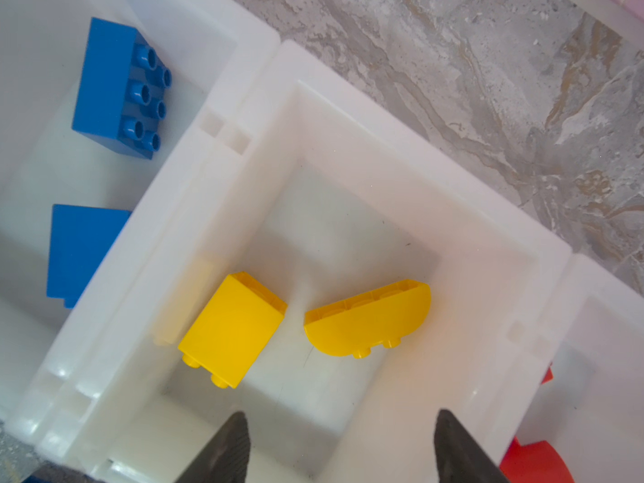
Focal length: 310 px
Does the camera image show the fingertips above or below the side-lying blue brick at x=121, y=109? Below.
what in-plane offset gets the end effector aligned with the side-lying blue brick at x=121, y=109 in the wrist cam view 9.7 centimetres left, 8.2 centimetres up.
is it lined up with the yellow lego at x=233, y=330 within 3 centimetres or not No.
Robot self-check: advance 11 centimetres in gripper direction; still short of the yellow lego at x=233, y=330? No.
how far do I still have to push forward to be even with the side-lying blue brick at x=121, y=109 Around 8.5 centimetres.
